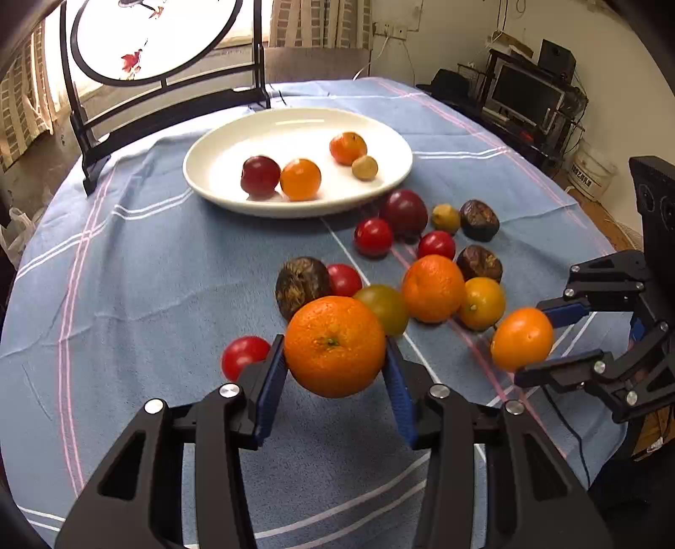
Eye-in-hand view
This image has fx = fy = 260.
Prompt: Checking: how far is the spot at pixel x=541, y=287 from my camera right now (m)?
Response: ~0.194 m

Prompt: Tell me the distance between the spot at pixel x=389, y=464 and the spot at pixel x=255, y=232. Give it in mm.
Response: ~199 mm

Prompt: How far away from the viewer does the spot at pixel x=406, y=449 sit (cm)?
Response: ~11.7 cm

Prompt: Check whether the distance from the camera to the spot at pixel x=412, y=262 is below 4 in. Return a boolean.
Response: false

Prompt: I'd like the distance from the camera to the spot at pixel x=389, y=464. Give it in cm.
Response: ~11.2 cm

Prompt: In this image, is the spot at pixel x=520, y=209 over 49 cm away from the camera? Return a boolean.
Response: false

